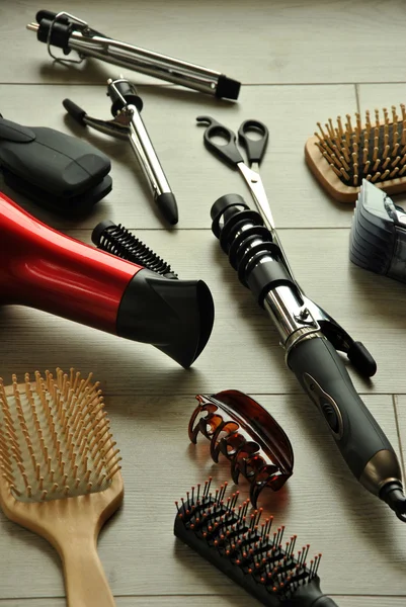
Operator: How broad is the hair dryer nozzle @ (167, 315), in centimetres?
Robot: ~6 centimetres
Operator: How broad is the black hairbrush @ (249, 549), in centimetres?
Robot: ~4 centimetres
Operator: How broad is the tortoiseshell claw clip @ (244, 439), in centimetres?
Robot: ~5 centimetres
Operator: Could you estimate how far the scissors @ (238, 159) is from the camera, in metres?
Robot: ~1.11 metres
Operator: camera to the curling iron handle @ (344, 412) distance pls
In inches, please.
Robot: ~35 inches
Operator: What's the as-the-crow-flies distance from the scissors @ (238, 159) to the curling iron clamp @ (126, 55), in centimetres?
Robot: ~14 centimetres
